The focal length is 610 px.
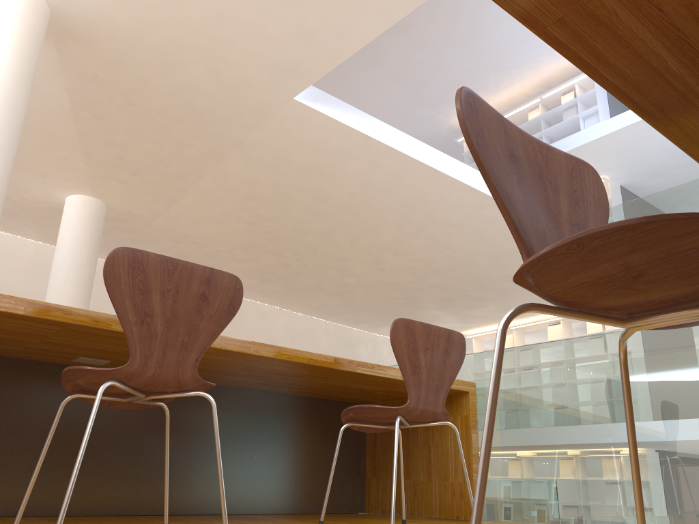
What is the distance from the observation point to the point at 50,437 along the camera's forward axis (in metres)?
1.60

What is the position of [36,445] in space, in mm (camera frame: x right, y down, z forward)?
(-1171, 688, 2265)

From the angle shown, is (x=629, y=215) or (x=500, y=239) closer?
(x=500, y=239)

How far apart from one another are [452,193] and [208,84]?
2.69 meters

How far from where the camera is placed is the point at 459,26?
9.53 m

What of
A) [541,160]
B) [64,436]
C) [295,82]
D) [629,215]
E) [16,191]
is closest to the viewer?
[541,160]

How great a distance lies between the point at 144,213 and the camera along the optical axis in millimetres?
6965

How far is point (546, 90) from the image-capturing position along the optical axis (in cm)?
1138

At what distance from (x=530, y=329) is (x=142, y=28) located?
7987mm

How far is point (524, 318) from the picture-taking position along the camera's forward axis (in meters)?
9.90

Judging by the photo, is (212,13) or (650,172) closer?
(212,13)

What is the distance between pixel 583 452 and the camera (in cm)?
249

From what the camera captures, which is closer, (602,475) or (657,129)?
(657,129)

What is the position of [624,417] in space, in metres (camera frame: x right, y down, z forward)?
(1.09, 0.62, 2.41)

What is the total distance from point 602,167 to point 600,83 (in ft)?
30.7

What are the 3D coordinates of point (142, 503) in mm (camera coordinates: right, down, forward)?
(-840, 982, 2456)

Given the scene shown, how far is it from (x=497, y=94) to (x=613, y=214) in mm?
4258

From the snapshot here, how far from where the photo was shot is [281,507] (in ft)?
9.36

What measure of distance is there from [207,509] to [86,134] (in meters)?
4.00

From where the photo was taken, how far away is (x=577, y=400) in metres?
2.57

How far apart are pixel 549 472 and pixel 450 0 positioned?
315 inches

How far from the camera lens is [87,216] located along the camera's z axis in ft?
21.3

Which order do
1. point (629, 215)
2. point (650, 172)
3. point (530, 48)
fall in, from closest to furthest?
point (629, 215) → point (650, 172) → point (530, 48)
